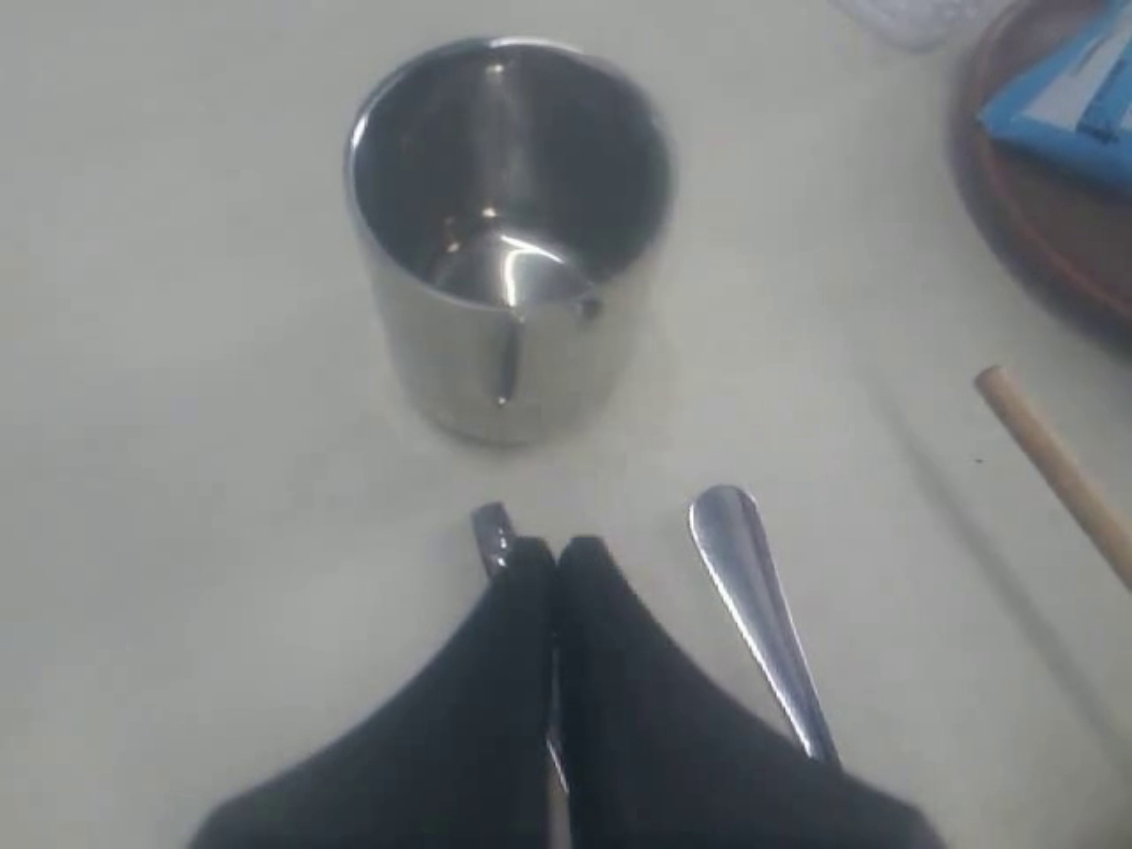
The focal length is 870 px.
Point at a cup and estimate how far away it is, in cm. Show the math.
Pixel: (508, 163)
Edge pixels: (471, 41), (576, 419)
Apparent size = sqrt((576 - 471)^2 + (419 - 41)^2) = 392 px
Real size: about 9.7 cm
Depth = focal length * real size / apparent size = 870 * 9.7 / 392 = 21.5 cm
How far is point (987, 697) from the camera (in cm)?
21.2
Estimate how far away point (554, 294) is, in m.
0.237
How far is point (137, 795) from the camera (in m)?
0.192
